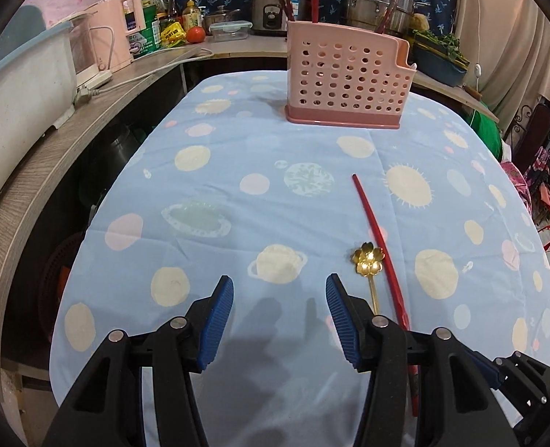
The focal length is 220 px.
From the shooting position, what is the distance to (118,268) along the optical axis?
16.6cm

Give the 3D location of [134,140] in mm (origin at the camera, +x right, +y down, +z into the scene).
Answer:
(-354, -207, 454)

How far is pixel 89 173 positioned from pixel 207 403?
1.759 ft

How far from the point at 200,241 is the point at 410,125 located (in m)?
0.371

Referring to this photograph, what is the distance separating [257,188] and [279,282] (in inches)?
3.87

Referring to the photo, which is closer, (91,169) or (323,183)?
(323,183)

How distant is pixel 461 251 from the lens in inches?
6.86

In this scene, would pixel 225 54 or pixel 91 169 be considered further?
pixel 225 54

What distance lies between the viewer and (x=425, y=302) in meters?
0.150

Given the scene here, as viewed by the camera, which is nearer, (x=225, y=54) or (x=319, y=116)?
(x=319, y=116)

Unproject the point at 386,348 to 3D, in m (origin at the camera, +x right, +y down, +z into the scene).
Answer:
(0.038, 0.043, 0.061)

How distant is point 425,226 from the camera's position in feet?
0.634

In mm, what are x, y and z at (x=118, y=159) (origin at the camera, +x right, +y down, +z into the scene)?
(-367, -147, 416)

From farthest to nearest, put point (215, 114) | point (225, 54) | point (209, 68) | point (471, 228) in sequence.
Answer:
point (209, 68)
point (225, 54)
point (215, 114)
point (471, 228)

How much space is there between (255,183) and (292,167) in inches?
1.85

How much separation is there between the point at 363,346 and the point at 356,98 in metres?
0.302

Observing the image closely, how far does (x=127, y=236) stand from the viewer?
186 millimetres

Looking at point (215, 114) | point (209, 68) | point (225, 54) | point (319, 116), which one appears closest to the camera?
point (319, 116)

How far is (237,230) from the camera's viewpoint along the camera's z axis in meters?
0.192

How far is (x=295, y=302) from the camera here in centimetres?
15.7

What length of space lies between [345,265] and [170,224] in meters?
0.160

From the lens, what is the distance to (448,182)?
0.231 metres

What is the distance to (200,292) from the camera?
0.159m
